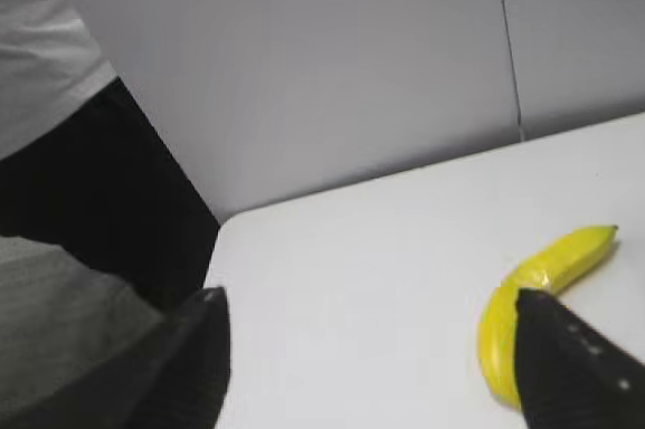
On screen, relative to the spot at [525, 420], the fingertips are higher.
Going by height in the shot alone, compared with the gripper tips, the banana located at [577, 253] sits higher.
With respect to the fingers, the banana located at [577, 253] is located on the right.
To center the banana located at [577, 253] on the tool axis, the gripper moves 6.6 in to the right and 5.2 in down.
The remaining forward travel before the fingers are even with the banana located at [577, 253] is 11.4 in.
